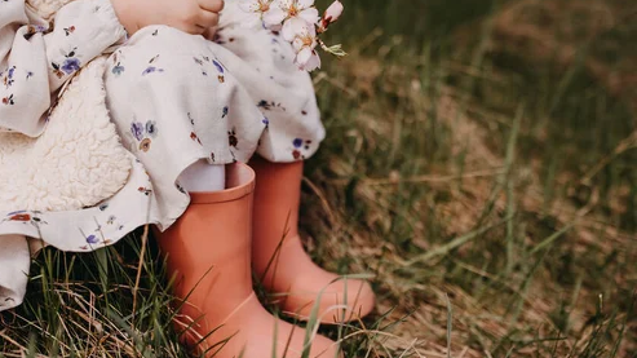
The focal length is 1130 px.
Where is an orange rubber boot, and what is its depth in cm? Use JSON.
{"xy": [235, 303], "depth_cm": 104.4}
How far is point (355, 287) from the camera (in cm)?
117.6
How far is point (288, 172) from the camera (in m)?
1.16
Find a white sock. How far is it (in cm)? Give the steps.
Position in the image: (203, 177)
Edge pixels: (180, 179), (224, 175)
Apparent size = sqrt((224 - 180)^2 + (179 - 175)^2) = 44 px
True size: about 3.9 cm
Depth = focal length * true size / apparent size = 1130 * 3.9 / 44 = 100.2 cm
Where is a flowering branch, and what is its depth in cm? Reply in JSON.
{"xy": [292, 16], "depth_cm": 94.9}
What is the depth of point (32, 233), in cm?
95.1
